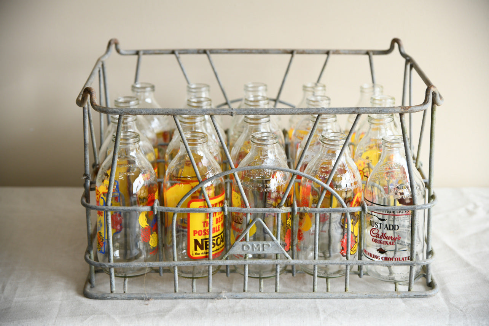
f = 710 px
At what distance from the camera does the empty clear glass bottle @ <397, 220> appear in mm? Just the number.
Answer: 855
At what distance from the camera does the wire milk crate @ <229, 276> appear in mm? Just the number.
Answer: 891
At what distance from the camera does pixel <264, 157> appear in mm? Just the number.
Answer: 849
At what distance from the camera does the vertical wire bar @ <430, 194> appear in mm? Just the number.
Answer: 837
